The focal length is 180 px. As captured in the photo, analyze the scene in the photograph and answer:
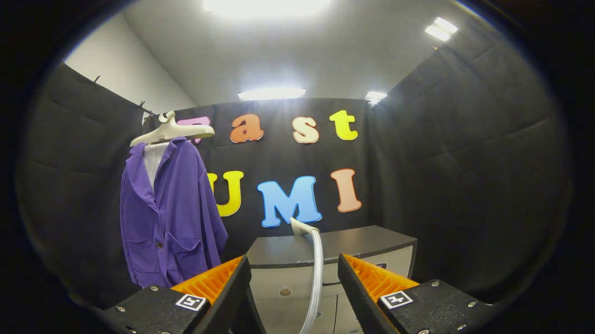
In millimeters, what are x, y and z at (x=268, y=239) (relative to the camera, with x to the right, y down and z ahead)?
(-114, 325, 665)

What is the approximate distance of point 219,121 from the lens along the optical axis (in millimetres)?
1177

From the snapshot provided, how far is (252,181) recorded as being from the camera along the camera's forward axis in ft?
3.540

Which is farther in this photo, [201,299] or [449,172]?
[449,172]

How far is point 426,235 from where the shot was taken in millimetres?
634

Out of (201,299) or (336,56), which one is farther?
(336,56)

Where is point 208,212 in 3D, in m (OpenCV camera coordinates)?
(-0.269, 0.156, 0.499)

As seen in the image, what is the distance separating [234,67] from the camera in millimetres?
2249

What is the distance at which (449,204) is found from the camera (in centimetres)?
53.6

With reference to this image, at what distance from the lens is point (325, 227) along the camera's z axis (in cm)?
101.8

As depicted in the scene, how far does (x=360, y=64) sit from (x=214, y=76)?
7.304ft

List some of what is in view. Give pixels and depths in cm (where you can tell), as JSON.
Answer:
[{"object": "pale hanger", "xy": [172, 130]}, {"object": "purple jacket", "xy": [170, 216], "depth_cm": 42.5}, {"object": "grey cabinet", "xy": [331, 244], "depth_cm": 51.7}]

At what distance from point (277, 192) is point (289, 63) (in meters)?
2.274

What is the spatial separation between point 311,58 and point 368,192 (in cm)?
224.1

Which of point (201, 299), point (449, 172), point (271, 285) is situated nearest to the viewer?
point (201, 299)

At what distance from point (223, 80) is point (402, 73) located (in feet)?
9.578

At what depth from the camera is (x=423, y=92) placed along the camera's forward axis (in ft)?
2.198

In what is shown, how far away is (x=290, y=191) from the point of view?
107.3 centimetres
